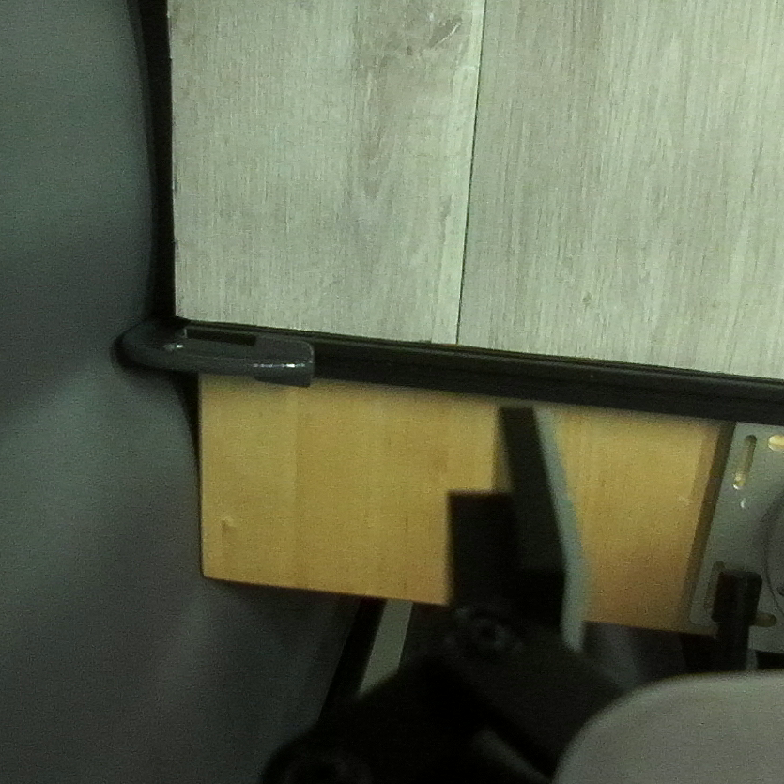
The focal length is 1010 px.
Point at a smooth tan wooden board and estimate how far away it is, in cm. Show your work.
Location: (323, 37)
Edges: (173, 144), (470, 144)
Apparent span = 470 - 173 = 297 px
Physical span: about 15.4 cm
Distance from the camera = focal length * physical span / apparent span = 1010 * 15.4 / 297 = 52.4 cm
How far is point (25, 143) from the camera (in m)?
0.426
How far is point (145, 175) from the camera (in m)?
0.533
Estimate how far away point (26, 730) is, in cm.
42.8
